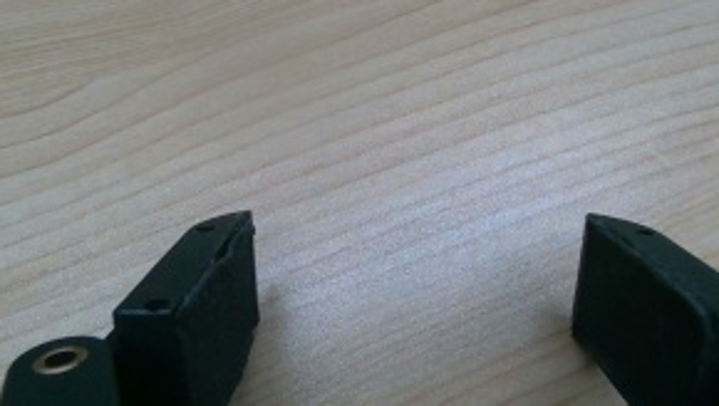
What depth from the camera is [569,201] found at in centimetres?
12.0

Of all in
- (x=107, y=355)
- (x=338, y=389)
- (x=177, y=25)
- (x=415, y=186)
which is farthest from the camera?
(x=177, y=25)

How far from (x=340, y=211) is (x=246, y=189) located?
0.02m

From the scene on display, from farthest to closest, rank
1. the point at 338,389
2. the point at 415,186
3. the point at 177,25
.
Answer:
the point at 177,25 → the point at 415,186 → the point at 338,389

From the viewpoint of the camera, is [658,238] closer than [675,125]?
Yes

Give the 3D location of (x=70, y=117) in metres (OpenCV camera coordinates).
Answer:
(-0.071, -0.021, 0.134)

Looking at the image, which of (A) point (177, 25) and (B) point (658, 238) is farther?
(A) point (177, 25)

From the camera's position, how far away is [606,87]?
13.9cm

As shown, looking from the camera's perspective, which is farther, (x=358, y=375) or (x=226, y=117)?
(x=226, y=117)

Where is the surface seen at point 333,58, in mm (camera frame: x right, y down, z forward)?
(-7, -38, 145)

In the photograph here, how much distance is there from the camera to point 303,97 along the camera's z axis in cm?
13.7

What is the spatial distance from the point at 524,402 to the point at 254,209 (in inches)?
2.68

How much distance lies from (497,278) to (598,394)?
2.8cm

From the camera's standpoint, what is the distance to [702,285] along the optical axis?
67 mm

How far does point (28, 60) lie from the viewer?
0.14 m

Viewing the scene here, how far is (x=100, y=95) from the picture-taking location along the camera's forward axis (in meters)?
0.14

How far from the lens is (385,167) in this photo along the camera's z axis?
12.5 cm

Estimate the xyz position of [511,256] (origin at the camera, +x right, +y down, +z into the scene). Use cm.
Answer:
(3.2, 1.1, 11.3)

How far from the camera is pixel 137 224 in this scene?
118mm

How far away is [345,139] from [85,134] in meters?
0.06

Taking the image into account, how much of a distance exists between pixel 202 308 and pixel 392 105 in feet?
0.27

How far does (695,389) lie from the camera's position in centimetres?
6.2

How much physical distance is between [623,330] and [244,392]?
65 mm
